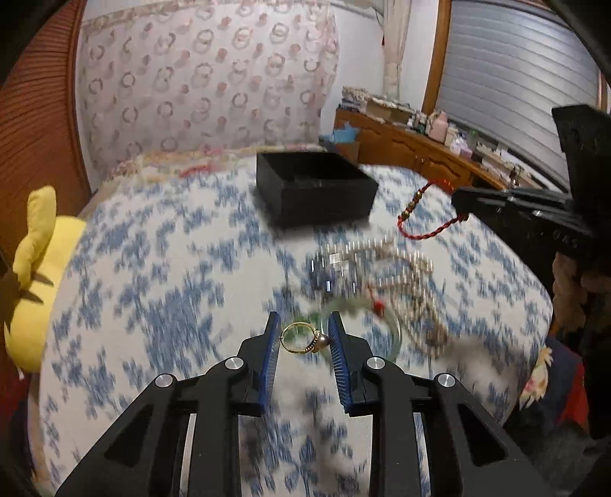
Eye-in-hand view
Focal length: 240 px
I want to know how far the spot at pixel 444,236 is from the camera. Tell me briefly.
Somewhere near 0.31 metres.

How far is the spot at pixel 492,300 located from the spot at pixel 417,79? Tell me briefly.
approx 2.23 metres

Which object, the spot at pixel 187,127 or the spot at pixel 337,88, has more distance to the camera? Tell me briefly.
The spot at pixel 337,88 sits farther back.

